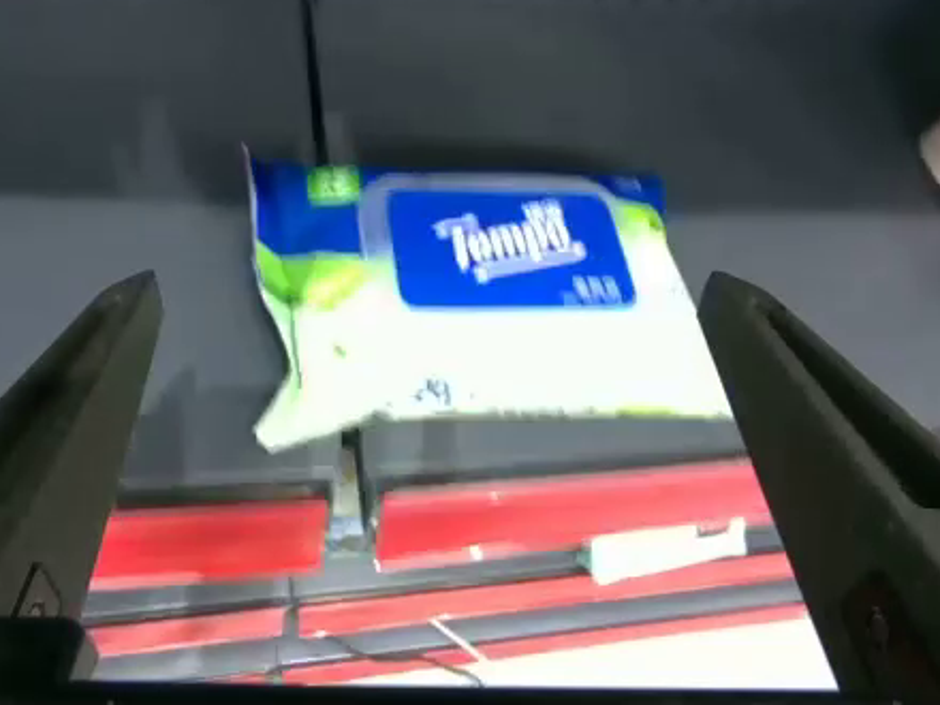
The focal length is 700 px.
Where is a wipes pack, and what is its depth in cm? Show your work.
Pixel: (473, 291)
Opposite edges: (266, 305), (687, 294)
Size in the image = √((687 − 266)² + (305 − 294)²) = 421 px
Actual size ≈ 17.3 cm
Distance = focal length × actual size / size in the image = 700 × 17.3 / 421 = 28.8 cm
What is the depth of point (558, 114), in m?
0.40
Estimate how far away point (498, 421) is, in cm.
29.9
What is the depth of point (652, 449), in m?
0.31
